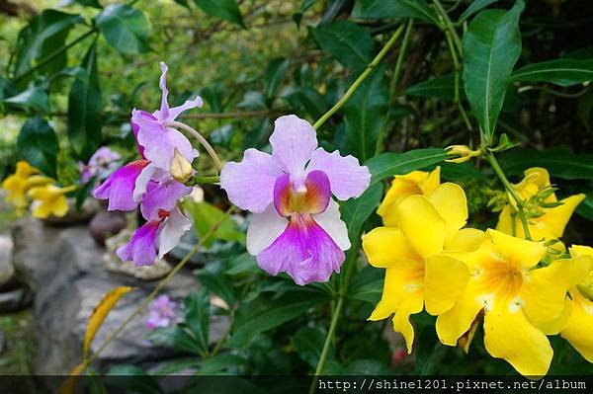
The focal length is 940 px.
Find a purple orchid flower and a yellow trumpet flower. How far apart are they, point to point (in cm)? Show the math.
Purple orchid flower: at (296, 201), depth ≈ 40.1 cm
Yellow trumpet flower: at (512, 300), depth ≈ 39.6 cm
Gap across the image ≈ 10.0 cm
Depth gap = 40.1 − 39.6 = 0.5 cm
Total distance = √(gap across the image² + depth gap²) = √(10.0² + 0.5²) = 10.0 cm
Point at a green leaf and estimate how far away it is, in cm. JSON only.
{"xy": [85, 109], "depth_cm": 64.9}
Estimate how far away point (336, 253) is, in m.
0.398
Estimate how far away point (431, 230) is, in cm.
40.6
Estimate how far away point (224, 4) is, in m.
0.587
